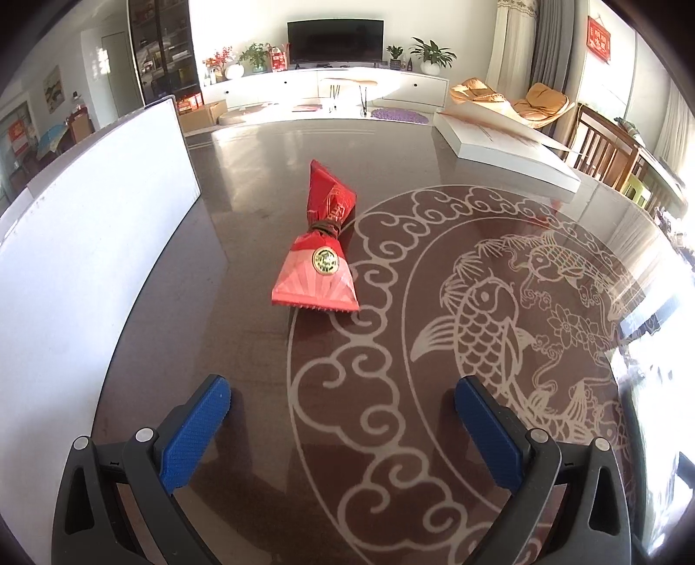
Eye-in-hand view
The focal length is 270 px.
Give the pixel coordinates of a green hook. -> No green hook visible
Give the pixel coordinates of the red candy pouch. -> x=319, y=252
